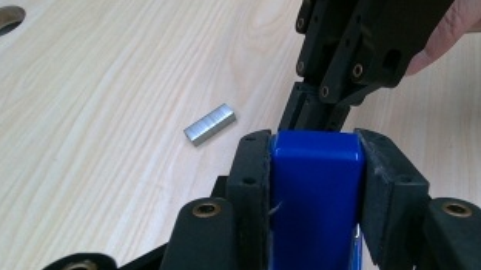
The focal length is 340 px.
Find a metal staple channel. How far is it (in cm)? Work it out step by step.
Position in the image: (204, 128)
Edge pixels: (190, 138), (232, 110)
Span in pixels = sqrt((232 - 190)^2 + (138 - 110)^2) = 50 px
Real span ≈ 3.5 cm
Distance from the camera = focal length * real span / span in pixels = 340 * 3.5 / 50 = 23.8 cm
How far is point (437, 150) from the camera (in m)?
0.22
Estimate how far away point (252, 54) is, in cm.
27.8
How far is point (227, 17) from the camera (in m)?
0.30
